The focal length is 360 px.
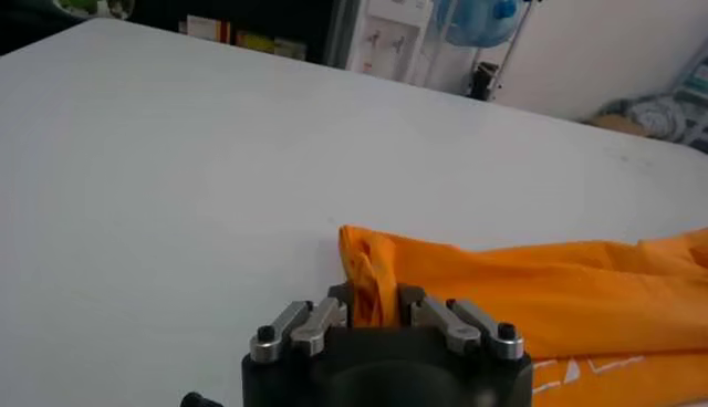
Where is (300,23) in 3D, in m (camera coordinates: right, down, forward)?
(-0.265, -0.851, 1.683)

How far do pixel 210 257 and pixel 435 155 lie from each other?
0.256 metres

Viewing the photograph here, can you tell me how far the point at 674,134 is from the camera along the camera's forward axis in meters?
2.099

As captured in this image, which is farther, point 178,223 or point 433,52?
point 433,52

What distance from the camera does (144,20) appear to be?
151.2cm

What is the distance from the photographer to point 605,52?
207.0 cm

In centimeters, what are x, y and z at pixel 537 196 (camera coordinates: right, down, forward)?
(18.4, -1.1, 37.0)

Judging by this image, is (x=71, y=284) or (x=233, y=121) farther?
(x=233, y=121)

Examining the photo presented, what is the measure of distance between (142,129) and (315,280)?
0.203m

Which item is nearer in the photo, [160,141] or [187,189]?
[187,189]

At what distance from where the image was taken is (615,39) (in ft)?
6.658

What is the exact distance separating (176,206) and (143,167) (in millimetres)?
50

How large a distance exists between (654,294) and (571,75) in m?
2.294

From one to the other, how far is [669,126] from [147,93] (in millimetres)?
2680

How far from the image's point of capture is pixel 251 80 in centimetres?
42.9

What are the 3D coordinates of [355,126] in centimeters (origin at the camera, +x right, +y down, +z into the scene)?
(-0.2, -8.7, 39.7)

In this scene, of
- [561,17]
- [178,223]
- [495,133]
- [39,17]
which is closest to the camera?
[178,223]

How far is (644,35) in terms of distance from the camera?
2.037 m

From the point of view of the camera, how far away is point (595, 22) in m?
1.952

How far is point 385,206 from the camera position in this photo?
0.294 meters

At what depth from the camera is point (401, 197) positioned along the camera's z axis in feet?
1.015

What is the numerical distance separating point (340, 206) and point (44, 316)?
0.181 meters

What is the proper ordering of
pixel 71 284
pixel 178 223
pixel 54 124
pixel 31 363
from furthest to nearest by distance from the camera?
pixel 54 124
pixel 178 223
pixel 71 284
pixel 31 363
